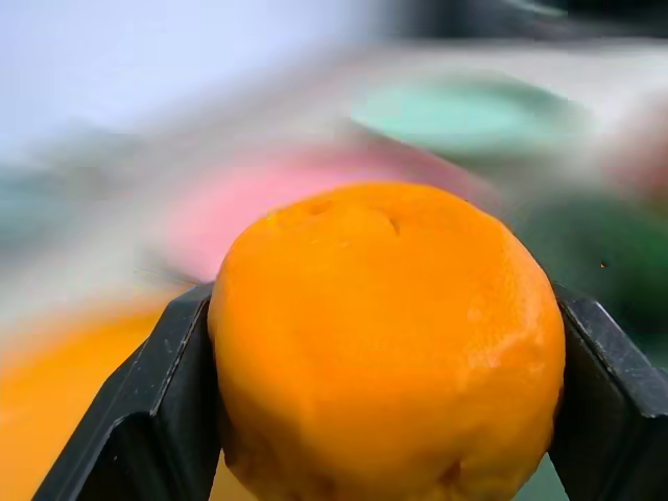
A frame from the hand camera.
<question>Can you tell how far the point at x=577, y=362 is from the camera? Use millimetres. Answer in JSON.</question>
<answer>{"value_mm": 66}</answer>
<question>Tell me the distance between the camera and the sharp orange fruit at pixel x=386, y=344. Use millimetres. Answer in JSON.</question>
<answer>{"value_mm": 58}</answer>
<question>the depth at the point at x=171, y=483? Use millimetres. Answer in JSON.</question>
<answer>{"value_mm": 62}</answer>
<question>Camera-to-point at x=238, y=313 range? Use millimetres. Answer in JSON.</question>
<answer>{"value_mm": 64}</answer>
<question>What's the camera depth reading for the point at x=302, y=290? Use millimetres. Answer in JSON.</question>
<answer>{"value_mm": 63}</answer>
